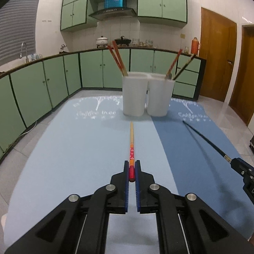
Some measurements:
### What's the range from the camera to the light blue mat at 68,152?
About 23.9 cm

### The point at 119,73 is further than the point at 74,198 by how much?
About 179.7 cm

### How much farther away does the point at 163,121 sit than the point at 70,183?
About 16.7 cm

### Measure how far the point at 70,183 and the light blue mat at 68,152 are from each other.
About 8.0 cm

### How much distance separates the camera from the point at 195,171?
About 20.2 cm

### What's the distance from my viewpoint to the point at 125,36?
About 186.3 cm

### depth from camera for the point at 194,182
About 18.2 cm

